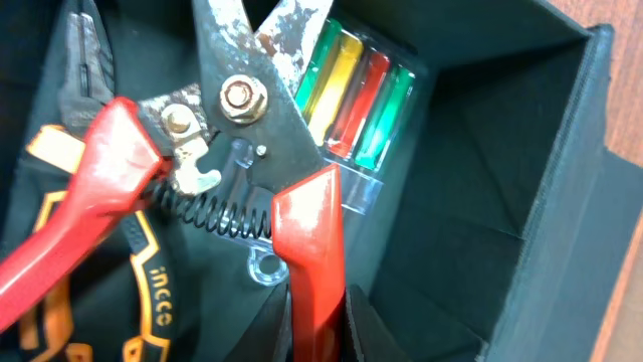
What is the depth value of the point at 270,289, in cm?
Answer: 16.8 centimetres.
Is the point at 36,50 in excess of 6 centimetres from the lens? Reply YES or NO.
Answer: YES.
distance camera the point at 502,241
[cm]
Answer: 12.4 centimetres.
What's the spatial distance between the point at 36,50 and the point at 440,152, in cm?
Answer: 17.4 centimetres.
